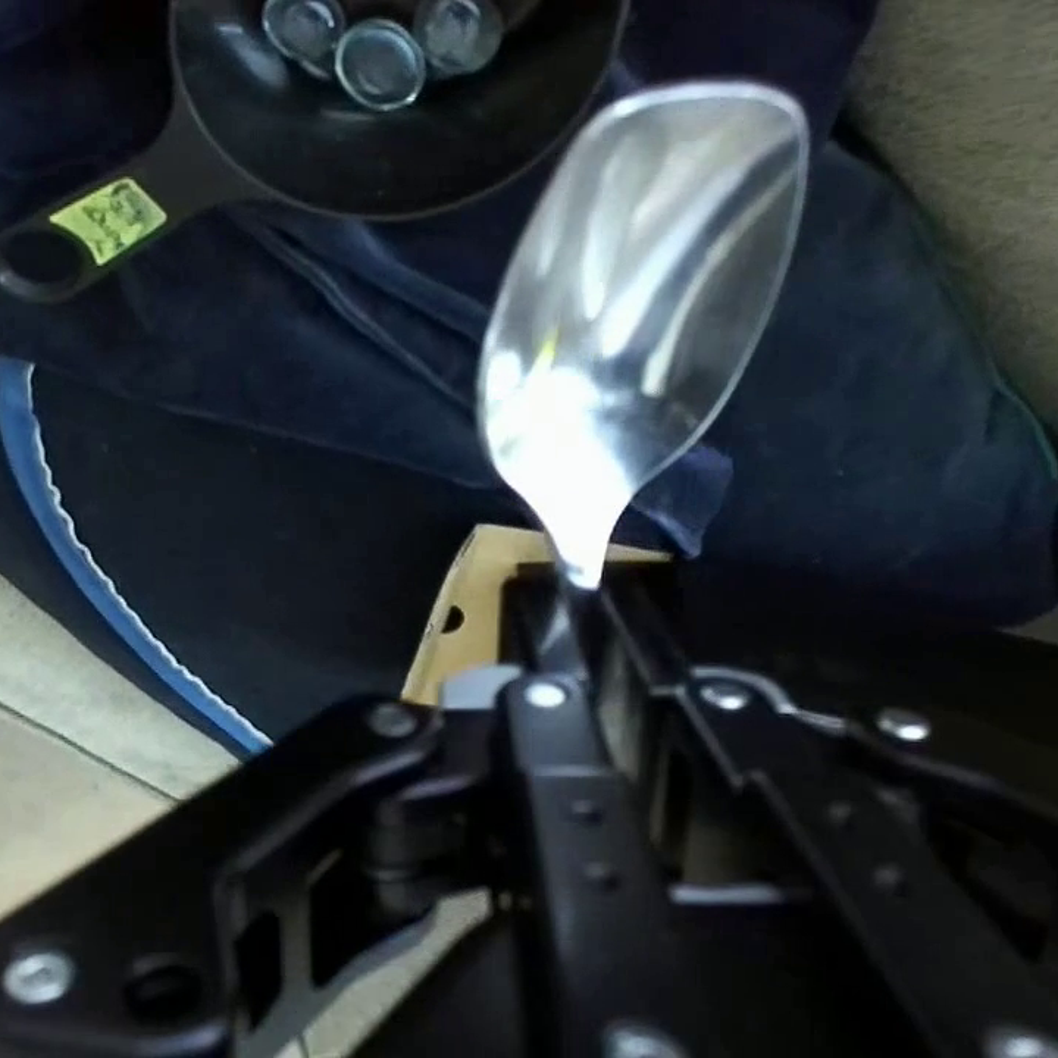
(1) Who's farther from the camera here, the black pan or the silver spoon? Use a full sentence.
Solution: Between the black pan and the silver spoon, the greater distance from the camera belongs to the black pan.
(2) The silver spoon — how long is it? Use a full sentence.
Solution: Measured along its longest side, the silver spoon is about 64 mm.
(3) Please determine how far apart the silver spoon located at [638, 278] and the black pan located at [441, 177] are. Use a full sentence.
Solution: The actual distance between the silver spoon and the black pan is close to 108 mm.
